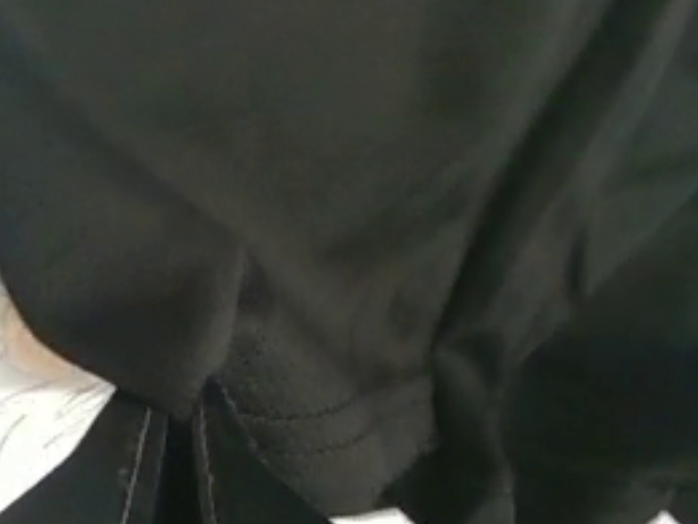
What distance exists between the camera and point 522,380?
0.245m

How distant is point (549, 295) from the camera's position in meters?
0.230

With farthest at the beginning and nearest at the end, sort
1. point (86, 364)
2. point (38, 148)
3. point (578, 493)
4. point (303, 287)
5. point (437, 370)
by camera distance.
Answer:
point (578, 493) → point (437, 370) → point (303, 287) → point (86, 364) → point (38, 148)

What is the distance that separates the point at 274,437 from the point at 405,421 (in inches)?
1.40

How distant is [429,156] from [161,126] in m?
0.055

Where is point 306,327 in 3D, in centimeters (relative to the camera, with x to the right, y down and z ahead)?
(-0.8, 1.2, 20.0)

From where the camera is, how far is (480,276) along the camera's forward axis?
217 mm

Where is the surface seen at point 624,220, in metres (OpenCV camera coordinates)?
(0.056, -0.009, 0.229)

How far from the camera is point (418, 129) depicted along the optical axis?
190 millimetres

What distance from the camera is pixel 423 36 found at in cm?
18.0

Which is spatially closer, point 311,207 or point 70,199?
point 70,199

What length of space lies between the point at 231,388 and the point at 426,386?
0.051m

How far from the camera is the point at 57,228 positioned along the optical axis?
0.510 ft

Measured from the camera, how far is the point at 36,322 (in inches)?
6.41

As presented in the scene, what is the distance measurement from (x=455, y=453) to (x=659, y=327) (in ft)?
0.198

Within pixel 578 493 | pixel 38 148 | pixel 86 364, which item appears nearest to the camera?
pixel 38 148

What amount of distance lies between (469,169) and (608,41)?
0.113 feet

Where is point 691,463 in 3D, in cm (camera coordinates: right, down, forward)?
(7.9, 4.7, 25.9)

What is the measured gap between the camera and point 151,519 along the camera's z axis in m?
0.091

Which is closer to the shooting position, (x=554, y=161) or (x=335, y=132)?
(x=335, y=132)

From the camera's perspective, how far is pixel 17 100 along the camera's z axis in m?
0.141

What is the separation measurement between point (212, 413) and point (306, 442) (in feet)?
0.292
